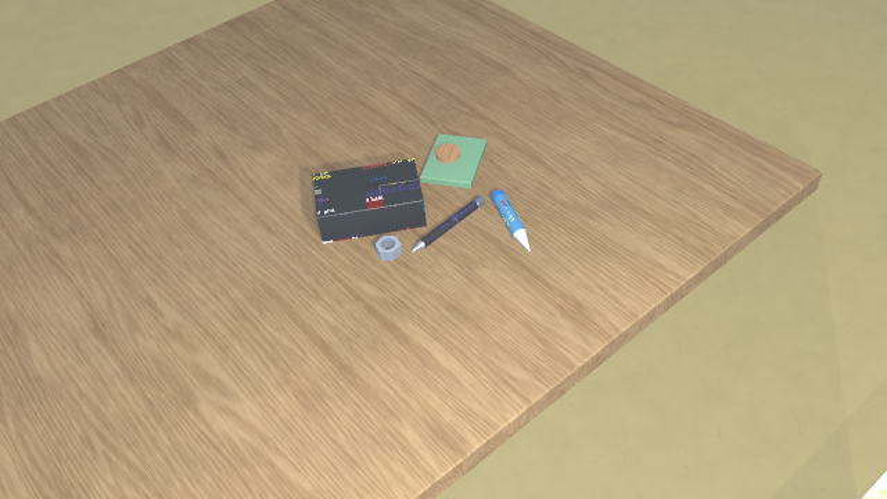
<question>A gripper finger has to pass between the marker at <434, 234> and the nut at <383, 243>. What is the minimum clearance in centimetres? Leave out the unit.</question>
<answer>1.2</answer>
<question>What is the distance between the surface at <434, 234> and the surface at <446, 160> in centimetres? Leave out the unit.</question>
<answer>12.6</answer>
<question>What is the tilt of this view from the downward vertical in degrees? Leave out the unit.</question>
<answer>44</answer>
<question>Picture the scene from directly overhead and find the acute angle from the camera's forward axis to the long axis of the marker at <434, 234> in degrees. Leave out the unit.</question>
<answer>49</answer>
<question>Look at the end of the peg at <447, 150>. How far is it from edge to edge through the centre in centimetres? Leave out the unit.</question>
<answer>3.1</answer>
